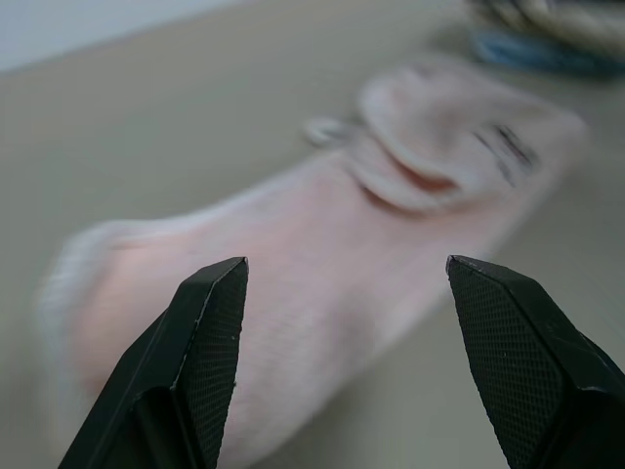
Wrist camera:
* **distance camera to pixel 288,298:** 6 inches
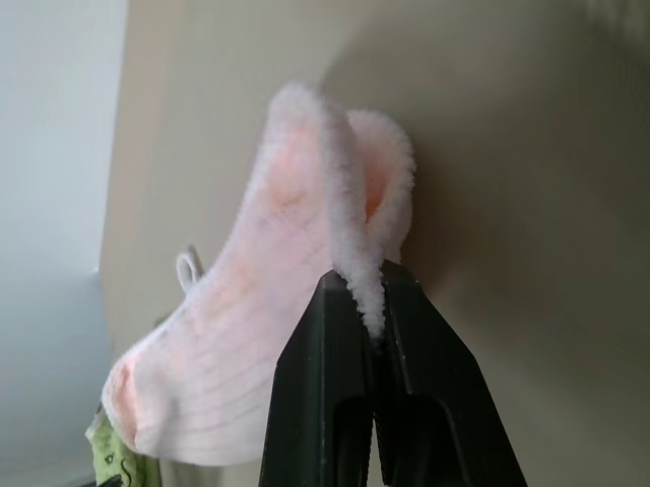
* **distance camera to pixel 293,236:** 5 inches
